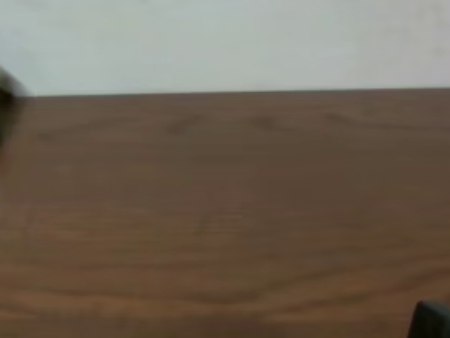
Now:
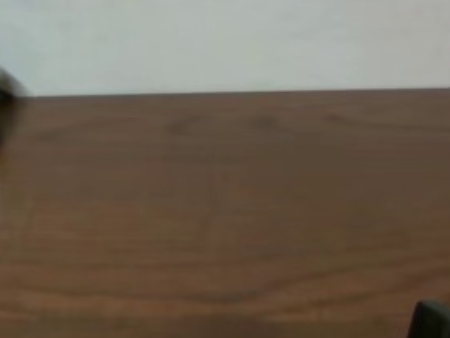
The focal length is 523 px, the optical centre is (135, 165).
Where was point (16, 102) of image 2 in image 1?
[17, 101]
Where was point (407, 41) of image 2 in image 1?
[407, 41]
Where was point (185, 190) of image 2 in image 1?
[185, 190]
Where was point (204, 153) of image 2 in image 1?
[204, 153]
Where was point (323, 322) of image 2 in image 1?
[324, 322]
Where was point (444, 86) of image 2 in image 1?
[443, 86]
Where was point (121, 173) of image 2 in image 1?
[121, 172]
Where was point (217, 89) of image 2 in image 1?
[217, 89]
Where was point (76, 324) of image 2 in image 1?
[76, 324]
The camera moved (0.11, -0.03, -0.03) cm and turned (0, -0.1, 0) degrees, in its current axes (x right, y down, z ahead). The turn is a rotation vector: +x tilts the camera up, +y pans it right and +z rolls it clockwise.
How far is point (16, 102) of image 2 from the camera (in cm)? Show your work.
Same point in image 1: (17, 101)
Lens distortion: small
Without the rotation = (17, 101) rotated by (0, 0.1, 0) degrees = (18, 101)
Disparity in x = 18 - 16 = 2 px, too small to triangulate
Depth by eye ≈ 61.7 cm
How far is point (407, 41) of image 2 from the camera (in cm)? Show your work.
Same point in image 1: (407, 41)
Lens distortion: small
Without the rotation = (407, 41) rotated by (0, 0.1, 0) degrees = (408, 41)
Disparity in x = 408 - 407 = 1 px, too small to triangulate
Depth by eye ≈ 57.1 cm
